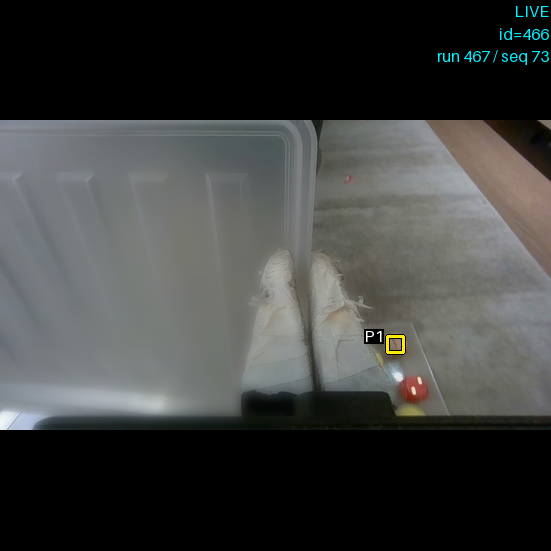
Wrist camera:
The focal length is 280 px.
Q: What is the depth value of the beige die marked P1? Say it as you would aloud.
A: Six hundred ninety millimetres
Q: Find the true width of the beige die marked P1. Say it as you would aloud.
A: Fifty-seven millimetres
